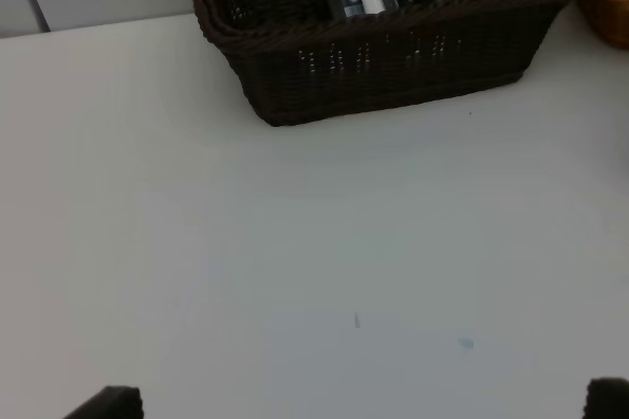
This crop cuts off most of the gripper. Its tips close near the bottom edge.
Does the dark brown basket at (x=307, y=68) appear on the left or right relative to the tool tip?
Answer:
Left, that's it.
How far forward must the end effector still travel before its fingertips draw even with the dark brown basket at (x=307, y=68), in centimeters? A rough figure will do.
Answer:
Looks like 40 cm.
